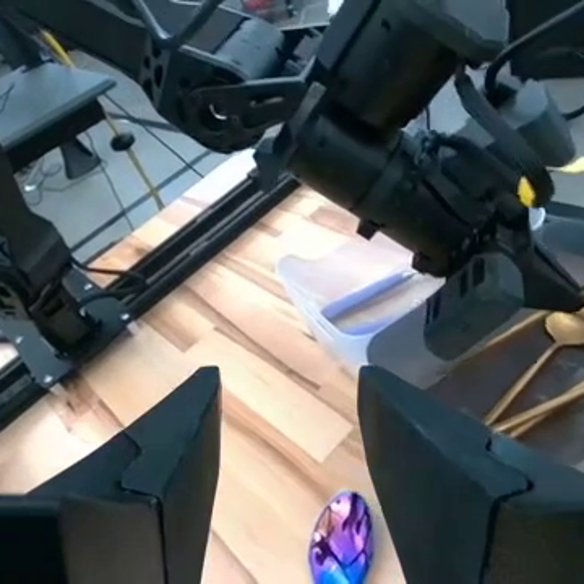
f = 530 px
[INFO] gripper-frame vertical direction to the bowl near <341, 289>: down
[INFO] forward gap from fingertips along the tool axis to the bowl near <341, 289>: 417mm
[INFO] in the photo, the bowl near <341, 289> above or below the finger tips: above
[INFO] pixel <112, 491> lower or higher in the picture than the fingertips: lower
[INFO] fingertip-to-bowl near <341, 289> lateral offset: right: 86mm
